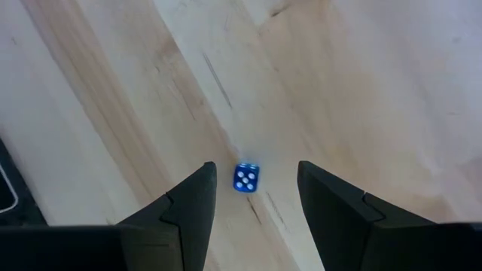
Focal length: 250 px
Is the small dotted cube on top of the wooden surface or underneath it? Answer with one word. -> On
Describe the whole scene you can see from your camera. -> Two black gripper fingers reach in from the bottom of the view, over a light surface with wood grain running diagonally. A small blue die with white dots lies between the fingertips. Part of a dark object with a pale curved line shows at the lower left edge.
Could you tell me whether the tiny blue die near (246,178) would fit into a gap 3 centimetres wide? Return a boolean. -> true
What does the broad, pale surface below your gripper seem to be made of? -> It seems to be made of wood, or something with a wood-grain finish.
